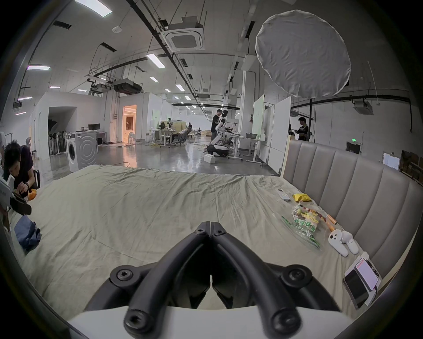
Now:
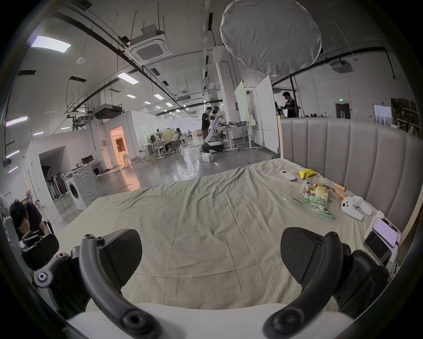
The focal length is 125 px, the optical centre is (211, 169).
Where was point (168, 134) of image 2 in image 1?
[178, 126]
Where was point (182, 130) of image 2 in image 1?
[194, 126]
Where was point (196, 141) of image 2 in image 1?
[203, 140]
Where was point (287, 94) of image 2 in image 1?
[303, 120]
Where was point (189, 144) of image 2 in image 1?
[195, 141]
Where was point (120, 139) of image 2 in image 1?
[131, 117]
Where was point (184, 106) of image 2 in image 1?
[201, 104]
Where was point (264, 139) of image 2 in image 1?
[269, 157]
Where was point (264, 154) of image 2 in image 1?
[265, 171]
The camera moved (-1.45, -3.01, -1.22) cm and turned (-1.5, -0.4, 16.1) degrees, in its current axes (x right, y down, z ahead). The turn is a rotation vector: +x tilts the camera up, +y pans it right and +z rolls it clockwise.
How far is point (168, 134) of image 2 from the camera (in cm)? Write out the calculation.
In image 1: (178, 126)
Lens distortion: small
Corrected for the turn = (178, 126) rotated by (1.5, 0.4, -16.1) degrees = (168, 133)
Disparity in y = 133 - 134 = -1 px, too small to triangulate
Estimated depth ≈ 641.9 cm
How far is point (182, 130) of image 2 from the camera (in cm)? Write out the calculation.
In image 1: (194, 126)
Lens distortion: small
Corrected for the turn = (194, 126) rotated by (1.5, 0.4, -16.1) degrees = (183, 129)
Disparity in x = 183 - 182 = 1 px, too small to triangulate
Estimated depth ≈ 698.1 cm
